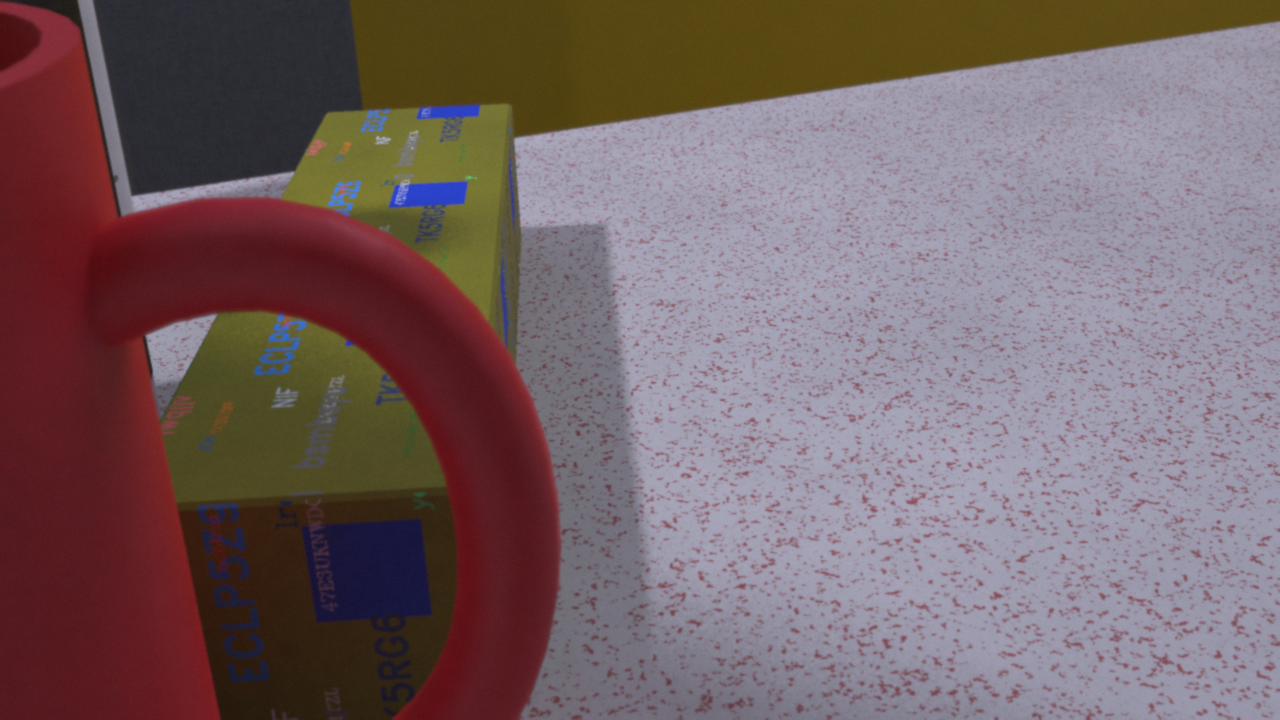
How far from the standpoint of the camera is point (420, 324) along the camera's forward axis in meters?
0.116

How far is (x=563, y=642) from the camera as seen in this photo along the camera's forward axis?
205 mm

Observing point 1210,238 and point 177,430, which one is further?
point 1210,238

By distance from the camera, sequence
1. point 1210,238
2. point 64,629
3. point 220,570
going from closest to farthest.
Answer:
point 64,629, point 220,570, point 1210,238

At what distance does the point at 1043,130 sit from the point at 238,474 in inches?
12.87

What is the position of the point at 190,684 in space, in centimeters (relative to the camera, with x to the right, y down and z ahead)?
(-4.4, 3.1, 13.4)

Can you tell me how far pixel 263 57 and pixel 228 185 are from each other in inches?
45.91

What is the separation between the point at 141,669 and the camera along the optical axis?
123 mm

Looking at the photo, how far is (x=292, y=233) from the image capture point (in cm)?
11.3

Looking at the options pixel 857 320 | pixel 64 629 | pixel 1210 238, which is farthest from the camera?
pixel 1210 238

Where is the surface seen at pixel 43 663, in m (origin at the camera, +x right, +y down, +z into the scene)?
(-0.048, 0.025, 0.111)

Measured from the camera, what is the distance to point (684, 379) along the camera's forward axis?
0.283 meters

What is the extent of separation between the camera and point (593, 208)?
15.08 inches

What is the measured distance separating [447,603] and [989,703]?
7.5 cm

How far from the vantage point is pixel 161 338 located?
311 millimetres

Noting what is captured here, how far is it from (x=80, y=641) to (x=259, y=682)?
73 millimetres

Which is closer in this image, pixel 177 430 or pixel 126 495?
pixel 126 495

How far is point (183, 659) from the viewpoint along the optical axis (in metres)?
0.132

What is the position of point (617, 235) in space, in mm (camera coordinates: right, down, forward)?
(-6, -33, 363)

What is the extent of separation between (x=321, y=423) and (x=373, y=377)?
0.049 ft

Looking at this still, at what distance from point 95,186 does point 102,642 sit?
39 mm

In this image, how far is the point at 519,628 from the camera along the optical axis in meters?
0.130

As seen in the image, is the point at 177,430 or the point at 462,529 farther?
the point at 177,430
